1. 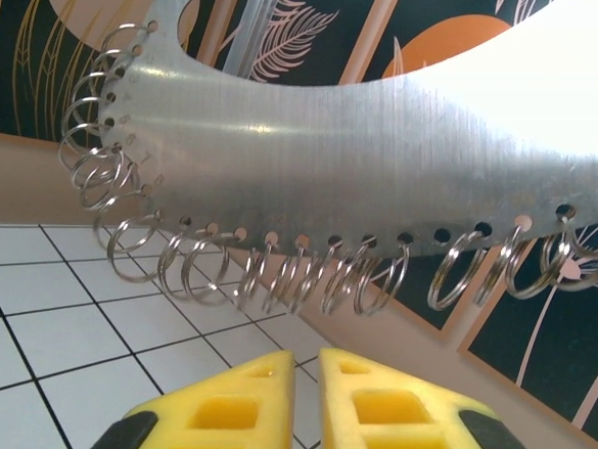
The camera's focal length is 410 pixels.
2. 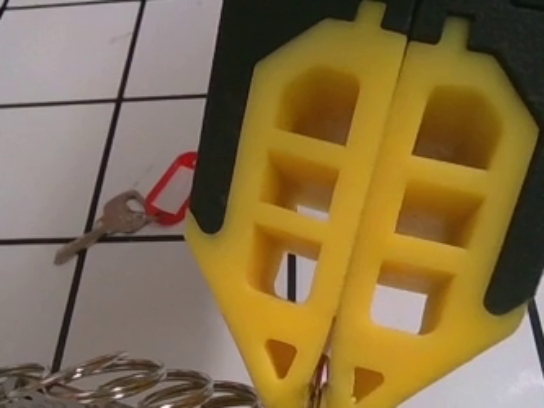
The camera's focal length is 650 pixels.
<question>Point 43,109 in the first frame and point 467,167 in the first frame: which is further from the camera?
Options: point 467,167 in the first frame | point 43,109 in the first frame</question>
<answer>point 43,109 in the first frame</answer>
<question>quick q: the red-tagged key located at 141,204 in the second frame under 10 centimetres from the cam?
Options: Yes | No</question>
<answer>No</answer>
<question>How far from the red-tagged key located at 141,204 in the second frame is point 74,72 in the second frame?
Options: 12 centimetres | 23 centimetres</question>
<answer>12 centimetres</answer>
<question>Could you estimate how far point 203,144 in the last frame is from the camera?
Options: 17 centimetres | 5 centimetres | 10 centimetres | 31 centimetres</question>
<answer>10 centimetres</answer>
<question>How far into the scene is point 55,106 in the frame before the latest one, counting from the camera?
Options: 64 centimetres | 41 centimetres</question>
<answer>64 centimetres</answer>
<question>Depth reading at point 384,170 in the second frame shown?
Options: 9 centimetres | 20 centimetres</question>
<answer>9 centimetres</answer>
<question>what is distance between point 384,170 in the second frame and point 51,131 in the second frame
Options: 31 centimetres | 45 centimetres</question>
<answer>31 centimetres</answer>
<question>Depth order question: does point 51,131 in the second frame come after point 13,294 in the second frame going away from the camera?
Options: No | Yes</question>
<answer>Yes</answer>
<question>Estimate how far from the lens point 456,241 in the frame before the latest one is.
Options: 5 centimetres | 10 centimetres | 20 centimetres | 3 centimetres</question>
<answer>10 centimetres</answer>
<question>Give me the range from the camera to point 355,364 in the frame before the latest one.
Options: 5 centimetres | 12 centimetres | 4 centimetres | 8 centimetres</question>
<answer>8 centimetres</answer>
